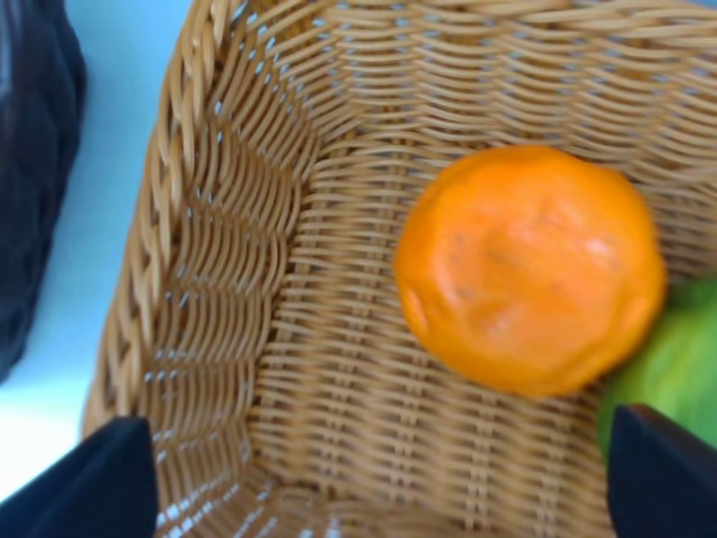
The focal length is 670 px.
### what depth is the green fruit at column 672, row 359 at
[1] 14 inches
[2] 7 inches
[2]

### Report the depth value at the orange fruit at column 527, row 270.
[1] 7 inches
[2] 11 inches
[1]

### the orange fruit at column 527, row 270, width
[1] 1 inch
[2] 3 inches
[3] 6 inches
[2]

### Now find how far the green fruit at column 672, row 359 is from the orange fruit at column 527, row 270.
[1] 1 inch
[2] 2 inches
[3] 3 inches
[2]

